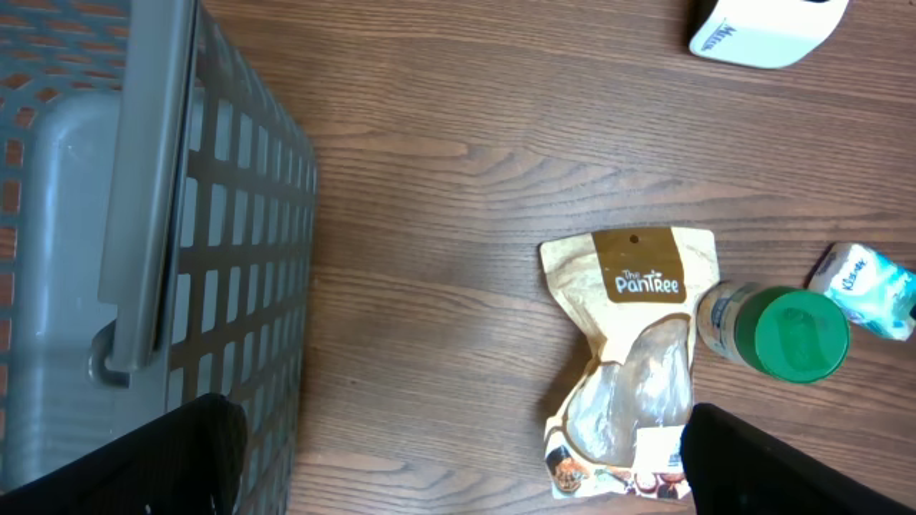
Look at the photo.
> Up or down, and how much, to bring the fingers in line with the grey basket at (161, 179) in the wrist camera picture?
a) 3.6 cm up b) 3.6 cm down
a)
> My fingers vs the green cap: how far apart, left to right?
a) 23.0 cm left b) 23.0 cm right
b)
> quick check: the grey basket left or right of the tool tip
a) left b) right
a)
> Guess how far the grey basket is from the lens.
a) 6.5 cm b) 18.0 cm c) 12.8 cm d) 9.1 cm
c)
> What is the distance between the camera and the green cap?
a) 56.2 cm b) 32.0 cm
b)
